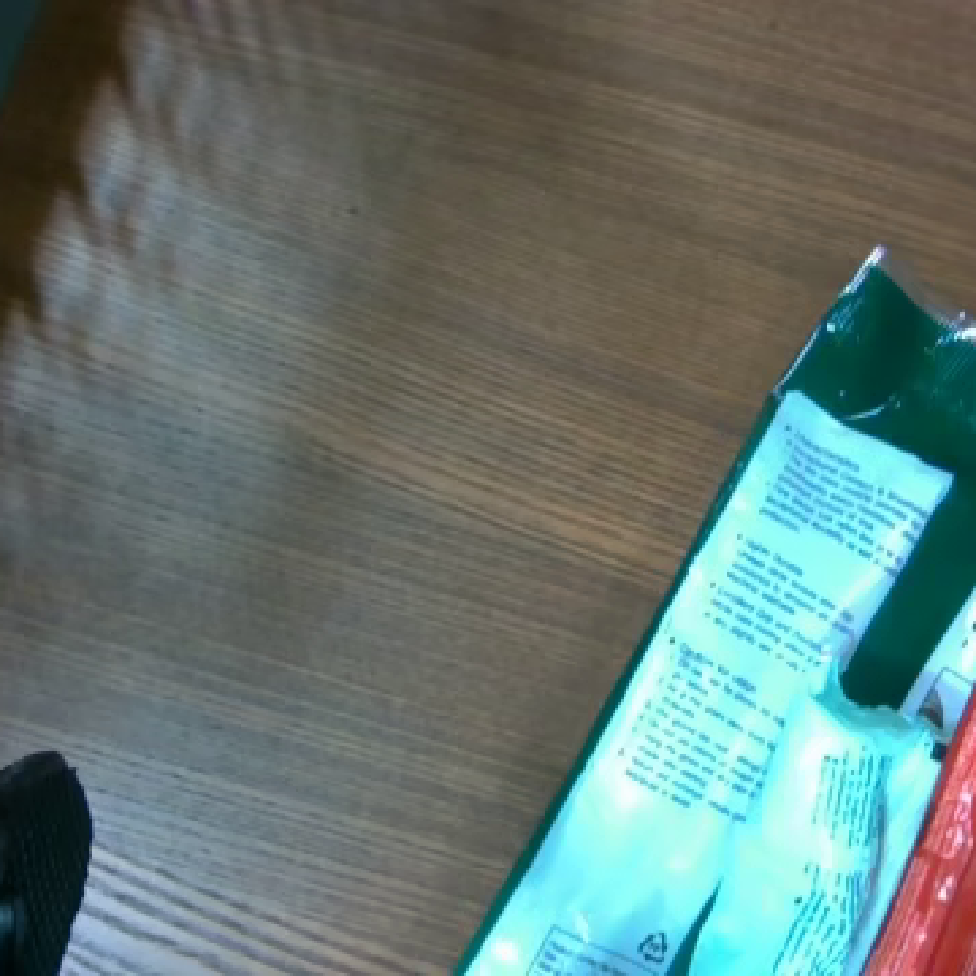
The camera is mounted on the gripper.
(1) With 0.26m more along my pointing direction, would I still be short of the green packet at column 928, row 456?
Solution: No
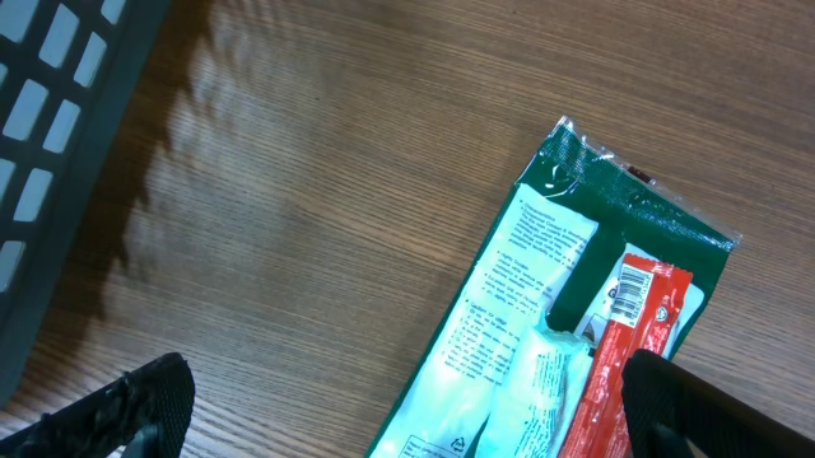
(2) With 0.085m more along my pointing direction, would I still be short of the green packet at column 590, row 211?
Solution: Yes
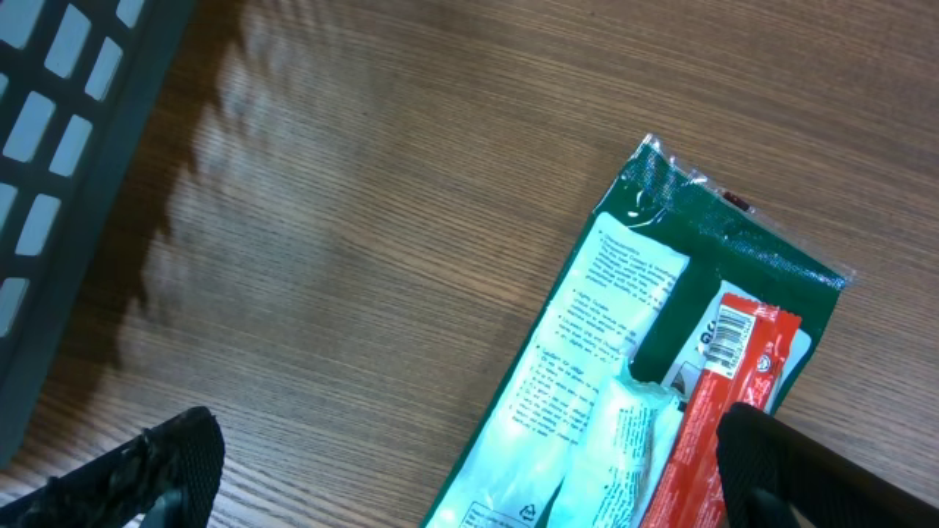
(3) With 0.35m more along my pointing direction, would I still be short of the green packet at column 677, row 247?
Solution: No
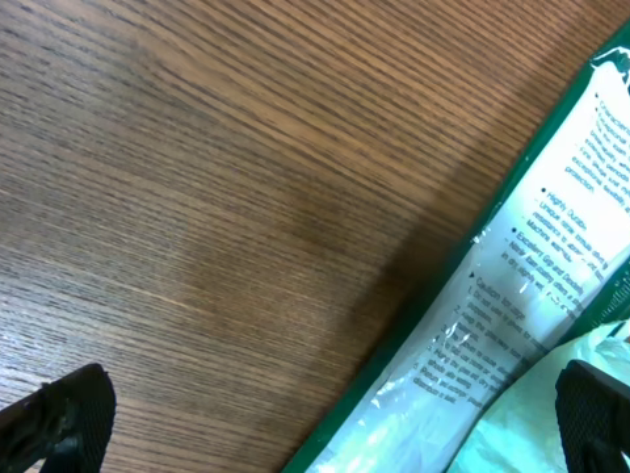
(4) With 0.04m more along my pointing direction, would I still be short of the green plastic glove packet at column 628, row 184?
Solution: Yes
